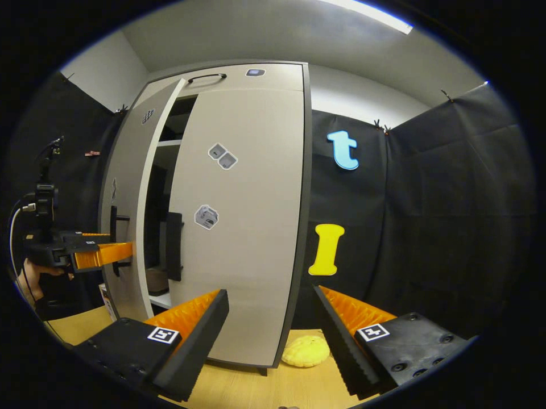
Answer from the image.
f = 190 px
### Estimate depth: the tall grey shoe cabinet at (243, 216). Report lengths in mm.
316 millimetres

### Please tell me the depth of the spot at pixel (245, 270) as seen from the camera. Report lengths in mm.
307 millimetres

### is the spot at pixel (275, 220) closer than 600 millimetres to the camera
yes

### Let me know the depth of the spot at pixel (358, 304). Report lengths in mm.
97 millimetres

